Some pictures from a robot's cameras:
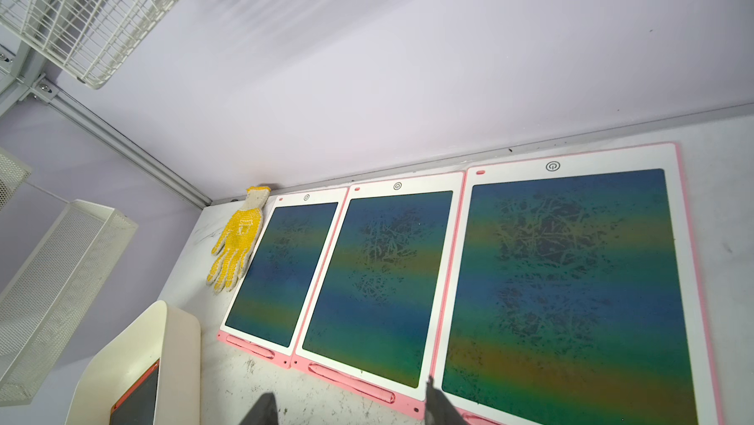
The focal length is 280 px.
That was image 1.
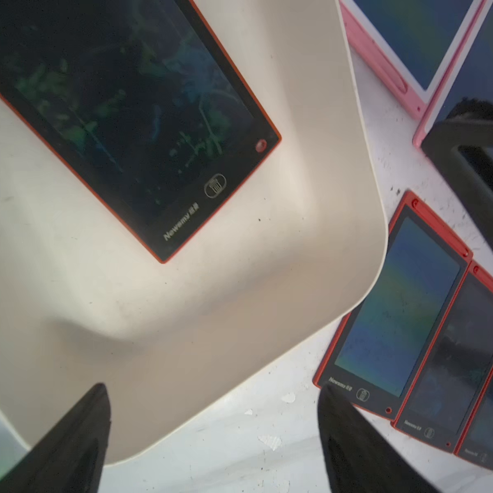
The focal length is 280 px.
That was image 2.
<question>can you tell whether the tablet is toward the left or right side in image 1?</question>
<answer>left</answer>
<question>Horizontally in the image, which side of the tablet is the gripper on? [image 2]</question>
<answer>right</answer>
